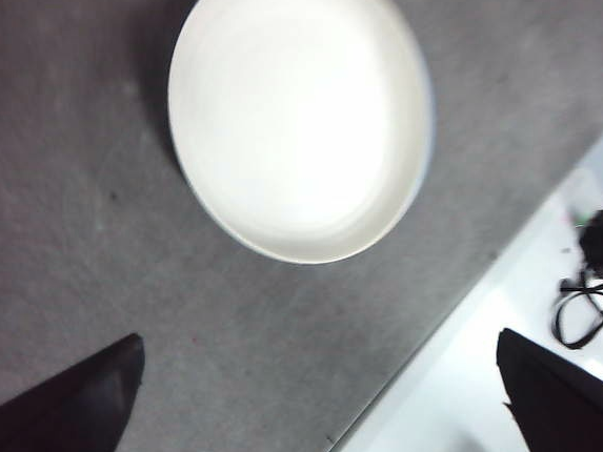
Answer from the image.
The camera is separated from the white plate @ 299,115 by 35.5 cm.
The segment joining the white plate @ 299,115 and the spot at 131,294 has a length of 17.2 cm.
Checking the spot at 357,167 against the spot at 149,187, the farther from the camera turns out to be the spot at 357,167.
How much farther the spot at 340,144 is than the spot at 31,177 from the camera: 7.5 cm.
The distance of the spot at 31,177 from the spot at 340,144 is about 20.9 cm.
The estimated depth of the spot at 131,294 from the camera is 32.2 cm.
